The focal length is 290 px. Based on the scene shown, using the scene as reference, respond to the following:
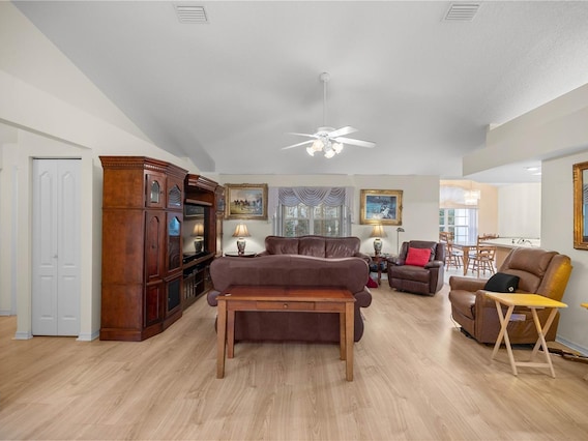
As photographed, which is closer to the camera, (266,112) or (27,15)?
(27,15)

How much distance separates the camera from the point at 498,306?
279 cm

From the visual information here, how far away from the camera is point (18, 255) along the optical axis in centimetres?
342

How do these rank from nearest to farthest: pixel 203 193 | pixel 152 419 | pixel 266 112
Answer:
pixel 152 419, pixel 266 112, pixel 203 193

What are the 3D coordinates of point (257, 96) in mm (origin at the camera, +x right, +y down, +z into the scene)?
(-547, -1856, 4302)

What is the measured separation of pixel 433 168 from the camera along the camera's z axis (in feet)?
22.2

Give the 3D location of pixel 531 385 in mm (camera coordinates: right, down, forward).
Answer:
(2090, 1451, 2481)

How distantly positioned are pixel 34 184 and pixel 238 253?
13.3 ft

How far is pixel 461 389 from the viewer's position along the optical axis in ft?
7.92

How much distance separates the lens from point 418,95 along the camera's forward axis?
13.6 feet

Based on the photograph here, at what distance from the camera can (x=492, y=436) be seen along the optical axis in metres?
1.88

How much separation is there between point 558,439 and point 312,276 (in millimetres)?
2136

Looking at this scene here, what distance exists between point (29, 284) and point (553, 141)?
632 centimetres

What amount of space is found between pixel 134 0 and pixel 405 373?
14.4 ft

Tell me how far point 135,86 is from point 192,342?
11.3 ft

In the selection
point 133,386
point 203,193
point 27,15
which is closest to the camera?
point 133,386

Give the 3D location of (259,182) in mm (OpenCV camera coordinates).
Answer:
(-875, -961, 7300)

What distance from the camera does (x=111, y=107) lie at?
3987mm

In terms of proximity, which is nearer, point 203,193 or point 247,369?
point 247,369

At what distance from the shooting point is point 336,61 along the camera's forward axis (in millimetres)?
3452

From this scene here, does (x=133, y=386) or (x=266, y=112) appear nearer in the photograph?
(x=133, y=386)

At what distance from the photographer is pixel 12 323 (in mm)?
3895

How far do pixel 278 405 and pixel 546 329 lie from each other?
2647mm
